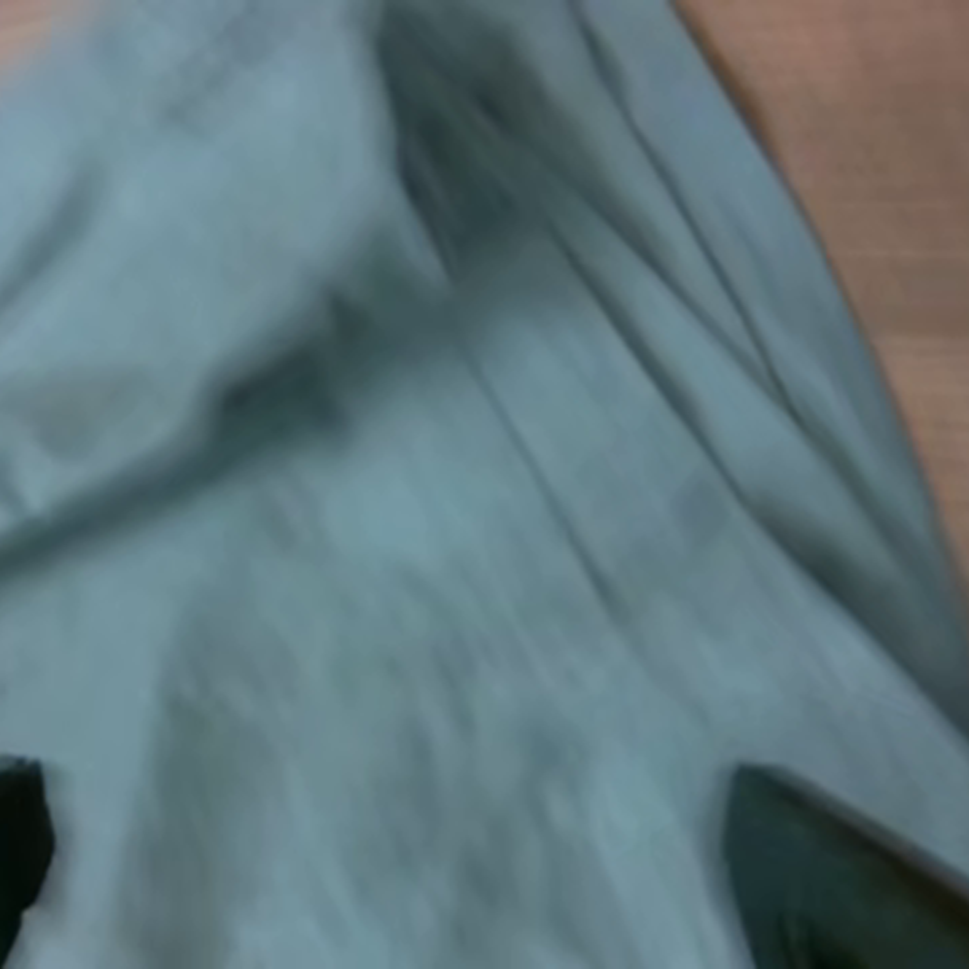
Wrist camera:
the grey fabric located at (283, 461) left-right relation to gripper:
left
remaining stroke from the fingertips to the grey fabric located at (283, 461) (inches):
5
